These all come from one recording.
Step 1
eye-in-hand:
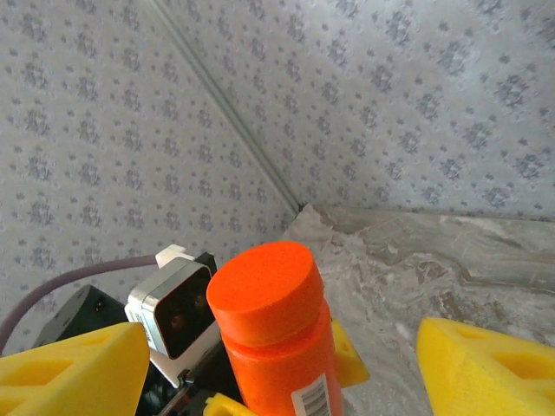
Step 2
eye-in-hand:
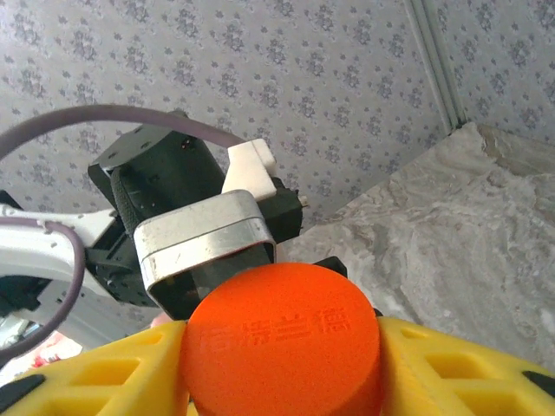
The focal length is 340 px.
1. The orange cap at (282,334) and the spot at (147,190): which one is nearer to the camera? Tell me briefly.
It looks like the orange cap at (282,334) is nearer.
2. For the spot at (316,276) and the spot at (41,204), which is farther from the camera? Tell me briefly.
The spot at (41,204), by depth.
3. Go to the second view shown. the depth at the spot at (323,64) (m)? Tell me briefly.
Approximately 0.704 meters.
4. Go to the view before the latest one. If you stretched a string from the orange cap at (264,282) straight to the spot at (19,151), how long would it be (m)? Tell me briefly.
Best guess: 0.692 meters.
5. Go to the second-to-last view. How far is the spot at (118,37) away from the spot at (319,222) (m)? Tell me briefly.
Around 0.623 meters.
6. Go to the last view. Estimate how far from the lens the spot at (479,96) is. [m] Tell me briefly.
It's 0.711 meters away.
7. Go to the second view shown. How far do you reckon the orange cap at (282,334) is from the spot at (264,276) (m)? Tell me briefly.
Around 0.021 meters.
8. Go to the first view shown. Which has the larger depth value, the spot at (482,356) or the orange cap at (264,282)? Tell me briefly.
The orange cap at (264,282) sits farther back.
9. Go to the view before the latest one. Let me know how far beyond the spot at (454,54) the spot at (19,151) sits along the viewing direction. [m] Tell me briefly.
My estimate is 0.165 meters.
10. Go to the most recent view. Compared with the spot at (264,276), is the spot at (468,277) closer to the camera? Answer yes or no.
No
